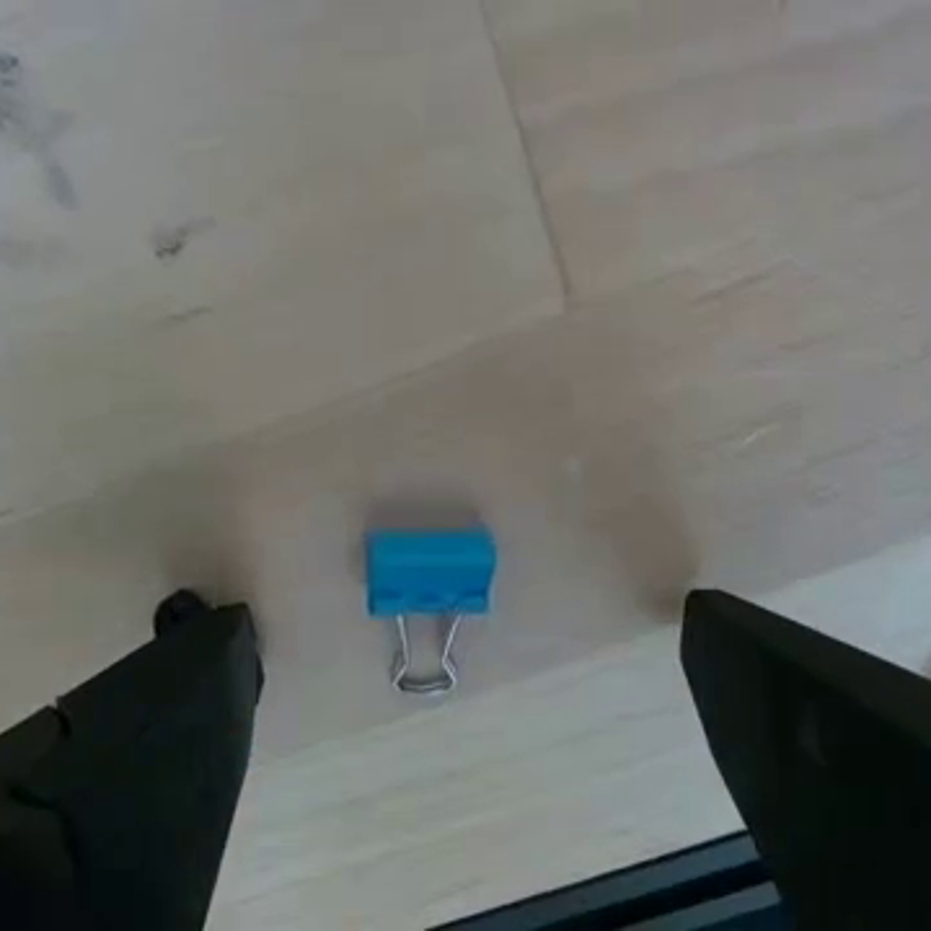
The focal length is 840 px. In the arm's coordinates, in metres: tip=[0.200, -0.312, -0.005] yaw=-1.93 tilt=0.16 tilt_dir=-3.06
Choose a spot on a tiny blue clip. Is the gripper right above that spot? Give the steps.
Tiny blue clip: pixel (430, 575)
Where the gripper would land: (467, 619)
Error right in the image ≈ -0.004 m
Error up in the image ≈ 0.009 m
Image right, in the arm's axes = (cos(yaw), sin(yaw)) = (cos(-1.93), sin(-1.93)) = (-0.352, -0.936)
Image up, in the arm's axes = (-sin(yaw), cos(yaw)) = (0.936, -0.352)
Move = error right · image right + error up · image up = -0.004 · (-0.352, -0.936) + 0.009 · (0.936, -0.352) = (0.010, 0.001) m
New position = tip + move = (0.200, -0.312) + (0.010, 0.001) = (0.210, -0.311) m
Length of the move = √(0.010² + 0.001²) = 0.010 m
Lined up (within 0.02 m)? 0.010 < 0.02, so yes
